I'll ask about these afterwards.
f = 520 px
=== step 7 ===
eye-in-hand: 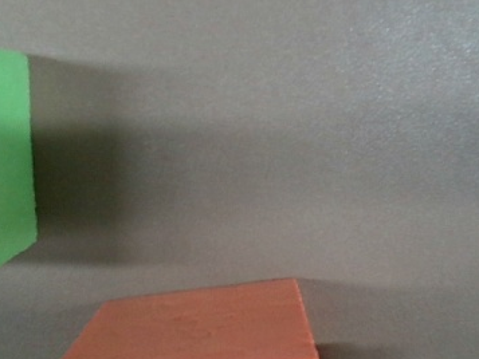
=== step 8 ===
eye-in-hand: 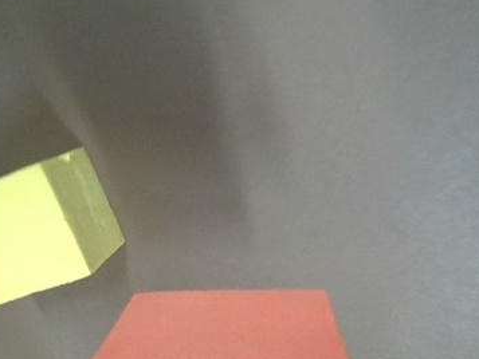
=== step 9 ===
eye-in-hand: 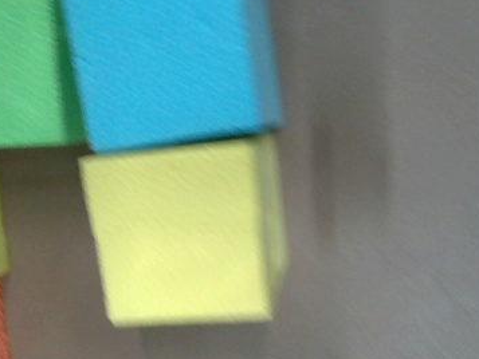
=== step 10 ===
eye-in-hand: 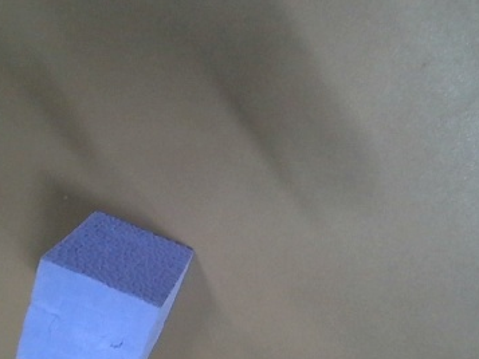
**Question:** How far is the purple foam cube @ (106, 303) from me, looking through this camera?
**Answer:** about 23.7 cm

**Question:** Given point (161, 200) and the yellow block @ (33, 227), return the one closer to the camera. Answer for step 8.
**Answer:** the yellow block @ (33, 227)

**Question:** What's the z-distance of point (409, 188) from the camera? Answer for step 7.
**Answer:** about 16.0 cm

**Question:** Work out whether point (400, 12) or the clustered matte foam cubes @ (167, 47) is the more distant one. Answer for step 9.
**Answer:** point (400, 12)

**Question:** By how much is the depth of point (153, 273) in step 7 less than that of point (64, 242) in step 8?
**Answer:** 9.7 cm

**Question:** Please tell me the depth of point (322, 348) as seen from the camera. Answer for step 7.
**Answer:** about 16.8 cm

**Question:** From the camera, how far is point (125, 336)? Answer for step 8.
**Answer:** about 13.4 cm

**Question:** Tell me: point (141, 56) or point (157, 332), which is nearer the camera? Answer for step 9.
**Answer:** point (141, 56)

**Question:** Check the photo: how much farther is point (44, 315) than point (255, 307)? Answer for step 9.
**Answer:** about 8.8 cm

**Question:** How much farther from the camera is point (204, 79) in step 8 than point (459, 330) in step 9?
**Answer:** 6.8 cm

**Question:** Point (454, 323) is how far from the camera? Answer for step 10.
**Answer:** about 27.0 cm

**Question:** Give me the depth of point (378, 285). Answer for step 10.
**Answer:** about 27.1 cm

